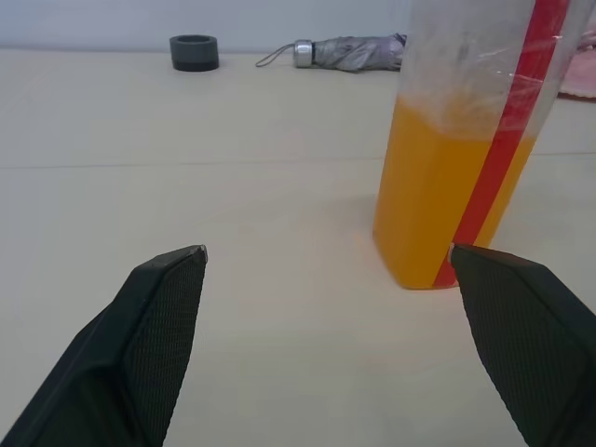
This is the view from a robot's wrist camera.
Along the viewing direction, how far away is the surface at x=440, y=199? roughly 15.1 cm
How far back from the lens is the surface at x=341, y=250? roughly 20.0 cm
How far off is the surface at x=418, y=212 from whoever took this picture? roughly 15.7 cm
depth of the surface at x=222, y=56 roughly 56.0 cm
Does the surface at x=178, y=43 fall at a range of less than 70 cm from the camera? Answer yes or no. yes
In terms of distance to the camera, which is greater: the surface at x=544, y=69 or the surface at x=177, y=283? the surface at x=544, y=69
